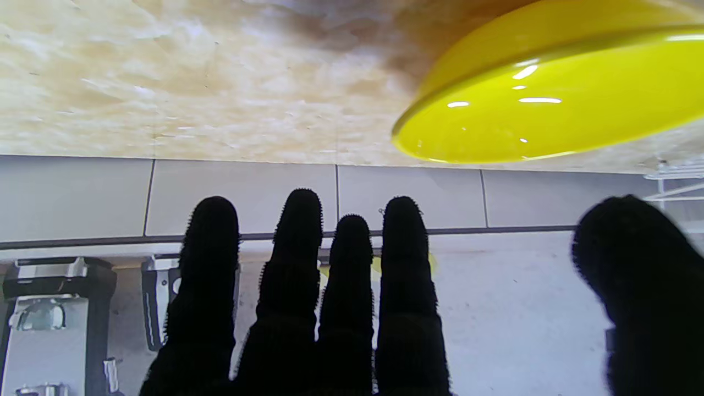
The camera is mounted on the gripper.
Operator: How far back from the lens is the point at <167, 273> (centimetres)?
Robot: approximately 33.8 cm
Operator: how far is the point at <383, 108> from the point at <115, 303> in real life
(in centimetres)
Robot: approximately 34.1 cm
Operator: What's the camera depth reading for the point at <383, 108> (centimetres)?
Robot: approximately 23.7 cm
Operator: Tell which is farther away: the point at <155, 54> or the point at <160, 92>.
Robot: the point at <160, 92>
Operator: Distance of the point at <115, 303> from the lens (centimetres)?
Robot: approximately 32.0 cm
Operator: I'd like the distance from the camera to the point at <416, 45>. (in centimetres)
Robot: approximately 15.9 cm
Operator: How far do you reckon the point at <397, 133> is from the point at <416, 45> (centimetres)?
Robot: approximately 4.8 cm
